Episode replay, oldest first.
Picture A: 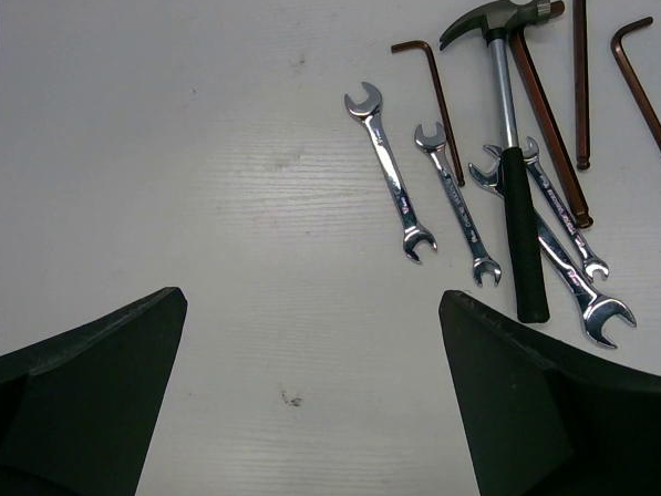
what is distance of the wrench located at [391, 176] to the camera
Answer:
0.338 m.
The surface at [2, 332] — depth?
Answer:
0.358 m.
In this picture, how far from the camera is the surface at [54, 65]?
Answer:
0.384 m.
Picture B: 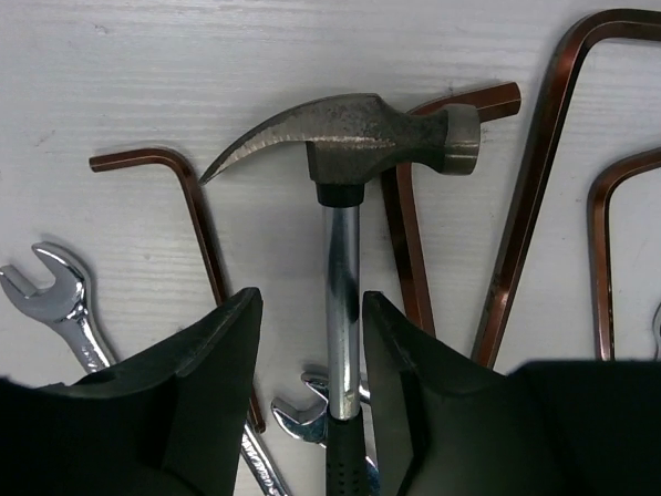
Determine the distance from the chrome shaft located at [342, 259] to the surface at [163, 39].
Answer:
0.085 m.
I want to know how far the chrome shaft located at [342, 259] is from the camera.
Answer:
0.137 m.
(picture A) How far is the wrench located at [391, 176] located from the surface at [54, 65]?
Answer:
0.318 m.
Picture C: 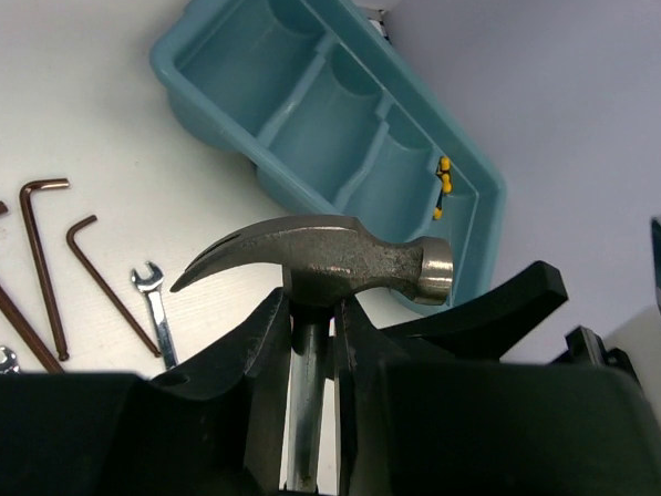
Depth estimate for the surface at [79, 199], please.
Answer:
0.396 m.
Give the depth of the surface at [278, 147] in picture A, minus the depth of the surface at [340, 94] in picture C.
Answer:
-0.281 m.
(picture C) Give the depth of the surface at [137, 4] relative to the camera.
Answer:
0.475 m.
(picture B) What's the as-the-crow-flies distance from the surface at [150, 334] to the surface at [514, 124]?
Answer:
0.152 m.
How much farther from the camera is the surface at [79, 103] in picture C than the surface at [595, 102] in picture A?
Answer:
0.083 m.
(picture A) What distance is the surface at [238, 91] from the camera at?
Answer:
0.362 m.
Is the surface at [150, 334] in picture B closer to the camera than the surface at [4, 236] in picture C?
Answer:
Yes.
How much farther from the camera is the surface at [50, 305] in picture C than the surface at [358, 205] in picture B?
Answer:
0.228 m.
